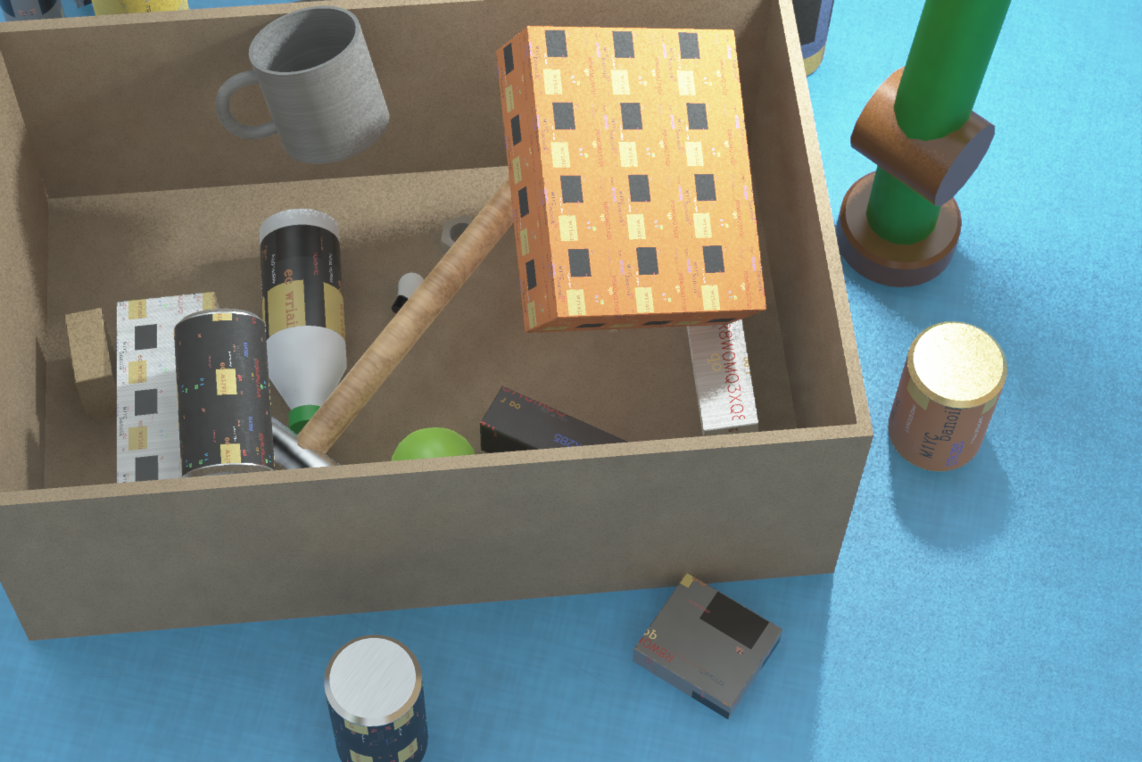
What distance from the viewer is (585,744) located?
1619 millimetres

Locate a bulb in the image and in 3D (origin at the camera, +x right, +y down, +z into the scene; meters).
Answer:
[406,289], at (-0.131, -0.073, 1.780)

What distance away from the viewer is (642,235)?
1589 mm

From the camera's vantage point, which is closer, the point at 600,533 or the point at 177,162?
the point at 600,533

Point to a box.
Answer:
(93, 362)

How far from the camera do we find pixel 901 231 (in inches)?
70.02

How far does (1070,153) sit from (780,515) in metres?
0.491

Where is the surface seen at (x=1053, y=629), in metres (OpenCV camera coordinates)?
(0.359, 0.185, 1.670)

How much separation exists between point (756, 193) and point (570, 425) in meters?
0.292

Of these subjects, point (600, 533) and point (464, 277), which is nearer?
point (600, 533)

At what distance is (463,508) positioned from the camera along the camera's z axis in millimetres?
1531

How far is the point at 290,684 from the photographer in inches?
64.45

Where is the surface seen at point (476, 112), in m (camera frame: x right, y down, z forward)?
(-0.075, -0.215, 1.795)

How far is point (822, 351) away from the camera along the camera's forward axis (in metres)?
1.612

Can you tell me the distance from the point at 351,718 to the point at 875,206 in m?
0.600

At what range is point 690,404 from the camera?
175.5cm

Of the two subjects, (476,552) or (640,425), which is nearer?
(476,552)

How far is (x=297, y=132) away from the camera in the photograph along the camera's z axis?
164.4 cm

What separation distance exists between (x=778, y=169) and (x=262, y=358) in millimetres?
429
